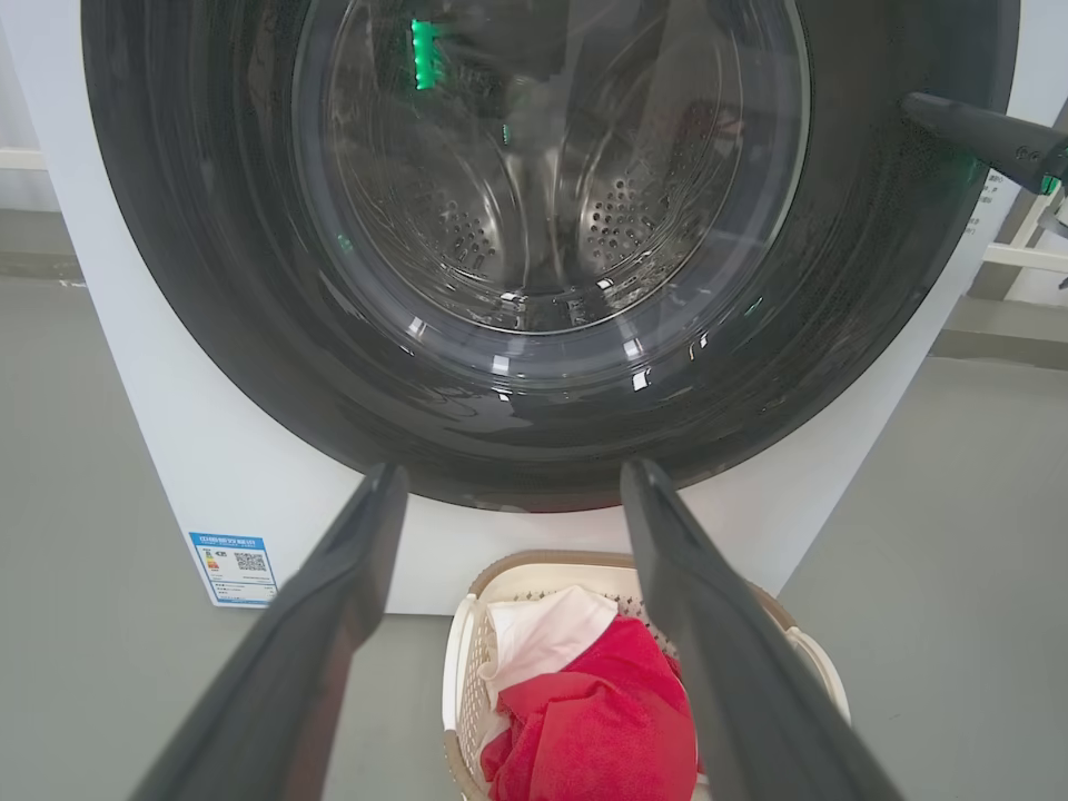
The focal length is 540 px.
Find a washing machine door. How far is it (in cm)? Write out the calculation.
Position in the image: (247, 277)
Opposite edges: (144, 256), (949, 256)
Apparent size = 949 - 144 = 805 px
True size ≈ 46.5 cm
Depth = focal length · true size / apparent size = 540 · 46.5 / 805 = 31.2 cm
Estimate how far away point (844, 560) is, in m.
0.704
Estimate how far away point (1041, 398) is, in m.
1.094
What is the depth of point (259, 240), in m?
0.321
